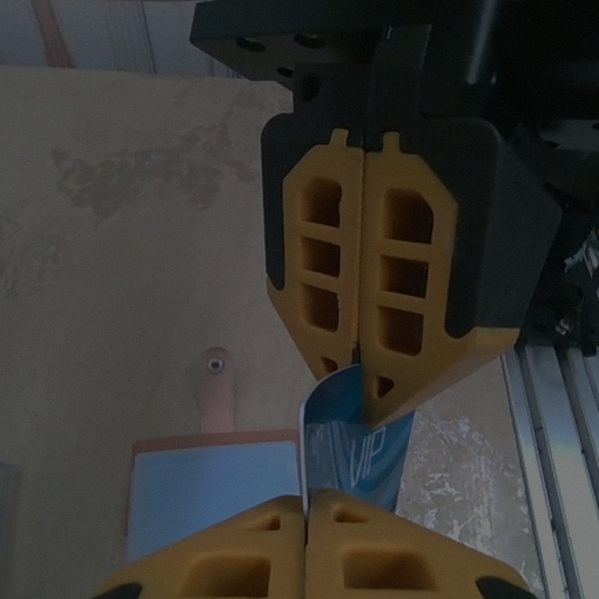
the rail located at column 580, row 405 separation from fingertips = 32.9 cm
